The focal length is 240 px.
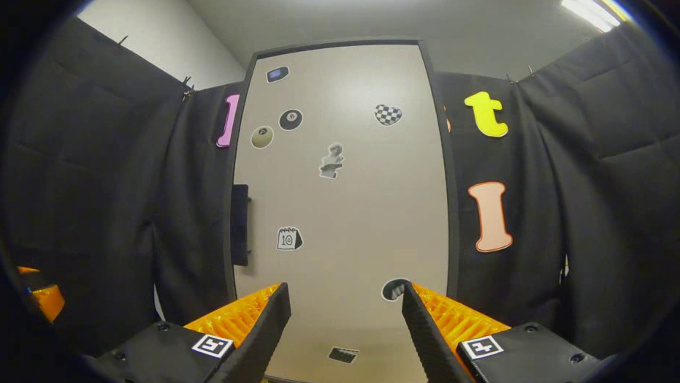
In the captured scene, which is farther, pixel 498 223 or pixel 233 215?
pixel 498 223

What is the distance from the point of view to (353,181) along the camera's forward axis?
0.347 meters

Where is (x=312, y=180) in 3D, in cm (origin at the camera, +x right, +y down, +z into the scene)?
(-4.2, -1.8, 35.7)

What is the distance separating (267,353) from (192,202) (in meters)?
0.991

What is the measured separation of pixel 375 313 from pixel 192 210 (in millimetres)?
894

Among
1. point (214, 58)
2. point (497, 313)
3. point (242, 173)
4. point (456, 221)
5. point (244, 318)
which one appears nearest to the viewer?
point (244, 318)

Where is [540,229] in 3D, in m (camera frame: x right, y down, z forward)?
(0.776, 0.169, 0.655)

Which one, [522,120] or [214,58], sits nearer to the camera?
[522,120]

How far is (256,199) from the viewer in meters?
0.365

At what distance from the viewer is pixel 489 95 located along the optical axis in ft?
2.861

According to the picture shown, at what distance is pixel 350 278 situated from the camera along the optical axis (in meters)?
0.325

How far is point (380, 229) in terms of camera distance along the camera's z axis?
32.9cm

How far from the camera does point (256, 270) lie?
347 millimetres

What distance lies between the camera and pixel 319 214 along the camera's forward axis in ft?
1.138

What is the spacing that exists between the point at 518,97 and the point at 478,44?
1490mm

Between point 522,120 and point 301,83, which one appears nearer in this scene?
point 301,83

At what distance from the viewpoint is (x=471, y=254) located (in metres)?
0.830

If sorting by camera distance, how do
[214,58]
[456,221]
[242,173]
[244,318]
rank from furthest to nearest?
1. [214,58]
2. [242,173]
3. [456,221]
4. [244,318]

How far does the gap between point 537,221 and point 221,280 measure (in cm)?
130.4

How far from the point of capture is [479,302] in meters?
0.796

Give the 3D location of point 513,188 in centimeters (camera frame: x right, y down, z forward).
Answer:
(72.2, -1.5, 78.1)

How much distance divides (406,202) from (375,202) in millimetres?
45

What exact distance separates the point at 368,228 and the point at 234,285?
256mm
